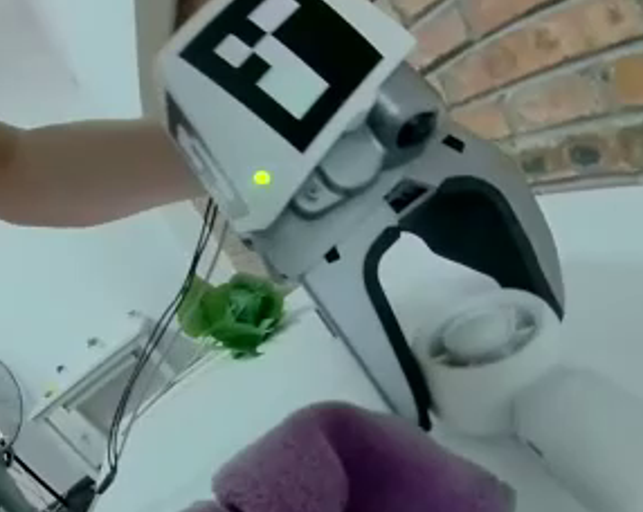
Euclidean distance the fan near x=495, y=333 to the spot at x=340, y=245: 3.1 inches
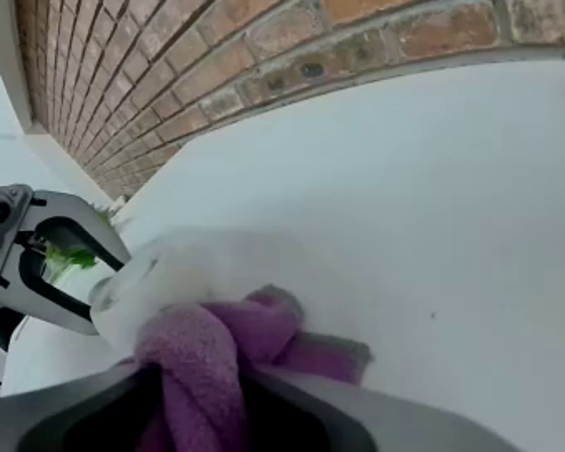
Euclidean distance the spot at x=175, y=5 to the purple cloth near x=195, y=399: 19.2 inches
